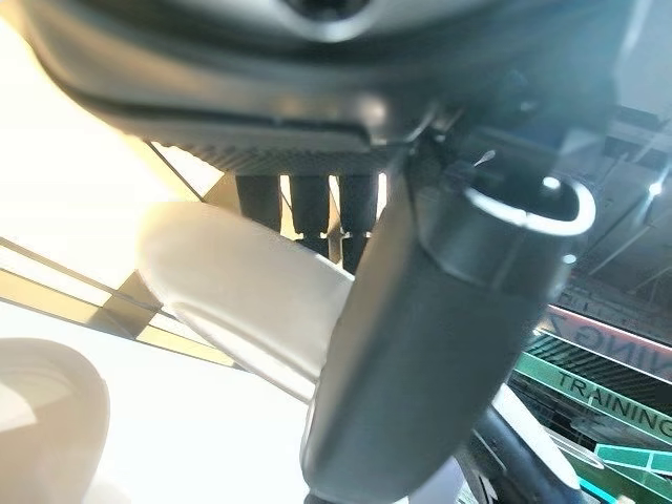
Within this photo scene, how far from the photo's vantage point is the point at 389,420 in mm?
73

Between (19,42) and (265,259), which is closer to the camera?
(265,259)

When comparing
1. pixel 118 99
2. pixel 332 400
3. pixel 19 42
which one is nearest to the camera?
pixel 118 99

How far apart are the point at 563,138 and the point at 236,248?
0.078m

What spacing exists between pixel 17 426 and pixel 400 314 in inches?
13.06

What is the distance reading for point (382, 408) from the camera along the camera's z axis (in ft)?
0.236

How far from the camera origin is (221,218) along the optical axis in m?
0.091

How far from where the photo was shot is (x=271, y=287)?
84 millimetres

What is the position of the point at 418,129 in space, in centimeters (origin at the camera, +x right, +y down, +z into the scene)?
(1.3, -2.5, 5.9)

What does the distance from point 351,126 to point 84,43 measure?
0.132ft

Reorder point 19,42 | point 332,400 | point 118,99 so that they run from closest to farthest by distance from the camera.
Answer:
1. point 118,99
2. point 332,400
3. point 19,42

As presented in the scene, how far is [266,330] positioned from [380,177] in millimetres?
61

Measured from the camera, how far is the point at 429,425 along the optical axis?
0.240ft

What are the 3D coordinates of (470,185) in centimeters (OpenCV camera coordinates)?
(2.0, -1.3, 5.3)

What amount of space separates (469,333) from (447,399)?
18 millimetres

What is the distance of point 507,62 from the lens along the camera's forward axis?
5.0 cm

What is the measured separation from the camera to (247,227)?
91 millimetres

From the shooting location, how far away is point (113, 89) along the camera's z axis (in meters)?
0.050

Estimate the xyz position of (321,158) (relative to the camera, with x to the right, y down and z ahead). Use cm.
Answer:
(-0.6, -2.4, 7.2)

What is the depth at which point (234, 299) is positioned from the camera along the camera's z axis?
8.3 centimetres

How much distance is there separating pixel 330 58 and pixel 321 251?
0.091 meters
